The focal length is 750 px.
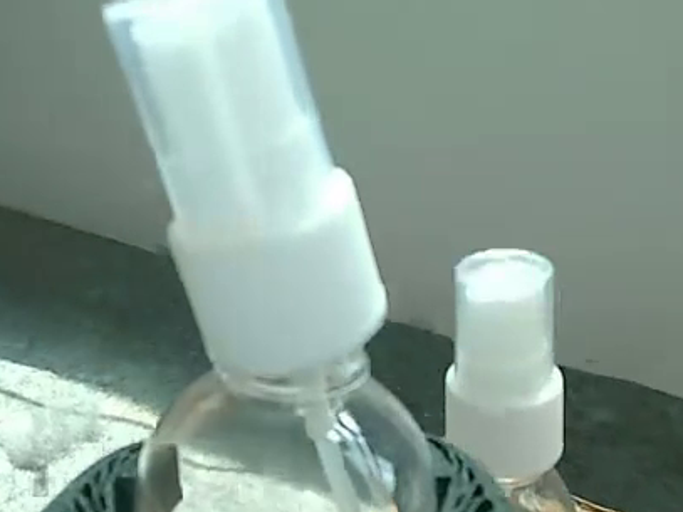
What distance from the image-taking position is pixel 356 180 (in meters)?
0.379

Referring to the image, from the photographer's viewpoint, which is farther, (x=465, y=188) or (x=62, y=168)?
(x=62, y=168)

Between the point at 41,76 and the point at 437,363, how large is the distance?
11.14 inches

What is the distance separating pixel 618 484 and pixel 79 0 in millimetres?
355

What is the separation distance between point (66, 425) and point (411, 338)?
0.171 metres

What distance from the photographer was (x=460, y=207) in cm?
36.0

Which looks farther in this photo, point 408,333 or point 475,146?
point 408,333

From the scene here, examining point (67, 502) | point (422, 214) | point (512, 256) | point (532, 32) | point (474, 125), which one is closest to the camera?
point (67, 502)

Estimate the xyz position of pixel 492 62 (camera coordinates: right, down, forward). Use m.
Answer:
(0.063, -0.081, 0.330)

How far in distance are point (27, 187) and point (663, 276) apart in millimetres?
376

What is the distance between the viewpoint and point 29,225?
474 mm

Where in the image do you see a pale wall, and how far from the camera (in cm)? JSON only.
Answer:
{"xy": [561, 73], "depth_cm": 31.9}

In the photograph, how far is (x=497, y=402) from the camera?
0.136 meters

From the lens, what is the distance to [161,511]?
0.103 m

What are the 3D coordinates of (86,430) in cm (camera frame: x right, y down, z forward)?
(-10.4, 7.1, 30.1)

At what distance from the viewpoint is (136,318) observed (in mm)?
382

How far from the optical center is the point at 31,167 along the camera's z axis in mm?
476

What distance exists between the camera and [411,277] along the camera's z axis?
38.5cm
